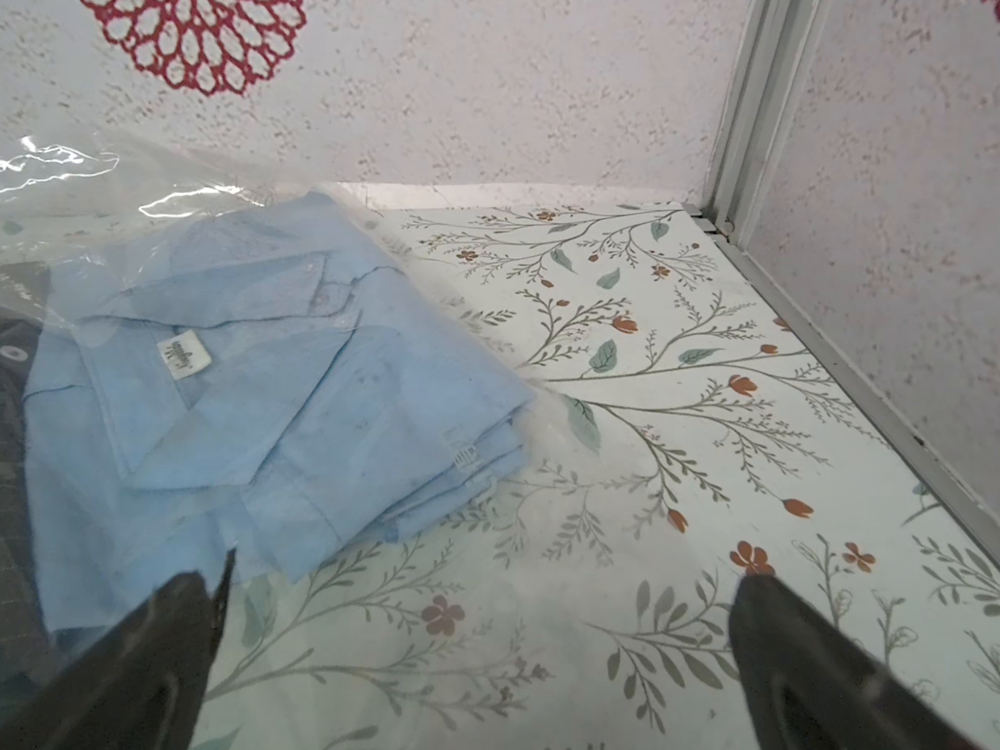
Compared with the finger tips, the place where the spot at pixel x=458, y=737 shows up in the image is lower.
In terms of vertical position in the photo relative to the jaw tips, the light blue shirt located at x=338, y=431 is further up.
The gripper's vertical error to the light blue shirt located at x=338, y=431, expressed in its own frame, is 71 millimetres down.
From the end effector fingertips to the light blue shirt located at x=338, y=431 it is 161 millimetres.
